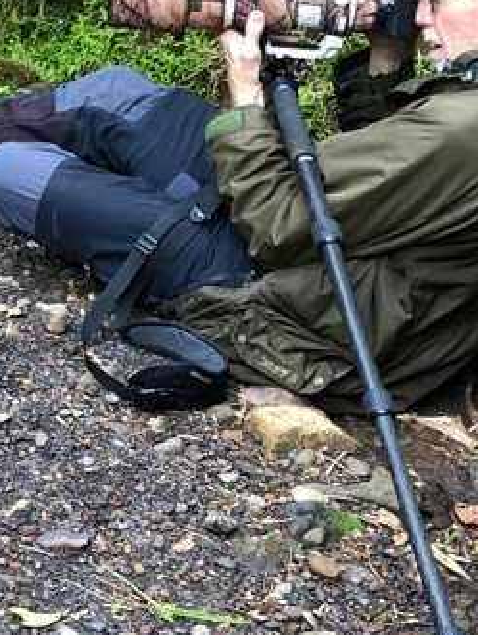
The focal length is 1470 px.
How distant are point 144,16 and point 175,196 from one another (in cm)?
55

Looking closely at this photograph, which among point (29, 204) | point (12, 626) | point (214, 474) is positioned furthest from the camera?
point (29, 204)

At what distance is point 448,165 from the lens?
3.74 metres

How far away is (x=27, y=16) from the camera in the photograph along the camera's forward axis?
225 inches

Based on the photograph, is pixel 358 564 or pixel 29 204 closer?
pixel 358 564

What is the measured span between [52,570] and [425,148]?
1.40 m

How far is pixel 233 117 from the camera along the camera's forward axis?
13.1ft

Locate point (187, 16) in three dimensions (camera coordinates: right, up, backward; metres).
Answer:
(-0.15, 0.85, -4.12)

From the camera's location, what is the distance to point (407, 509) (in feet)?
10.2

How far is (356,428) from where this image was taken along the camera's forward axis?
406 cm

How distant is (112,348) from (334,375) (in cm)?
63

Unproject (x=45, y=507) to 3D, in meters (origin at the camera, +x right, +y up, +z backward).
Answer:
(-0.45, -0.44, -3.45)

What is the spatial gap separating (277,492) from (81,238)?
3.55 ft

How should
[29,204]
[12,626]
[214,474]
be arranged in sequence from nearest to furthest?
1. [12,626]
2. [214,474]
3. [29,204]

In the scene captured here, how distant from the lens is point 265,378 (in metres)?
4.05

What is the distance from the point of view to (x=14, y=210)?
14.5ft

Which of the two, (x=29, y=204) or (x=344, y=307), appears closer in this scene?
(x=344, y=307)

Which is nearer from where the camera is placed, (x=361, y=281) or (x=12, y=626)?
(x=12, y=626)

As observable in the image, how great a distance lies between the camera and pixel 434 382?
4104 mm

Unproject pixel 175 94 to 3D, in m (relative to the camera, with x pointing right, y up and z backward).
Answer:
(-0.20, 0.71, -4.66)

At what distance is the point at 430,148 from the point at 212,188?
73cm

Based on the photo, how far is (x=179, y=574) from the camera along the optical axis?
3.31 m

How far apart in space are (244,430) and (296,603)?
0.69 meters
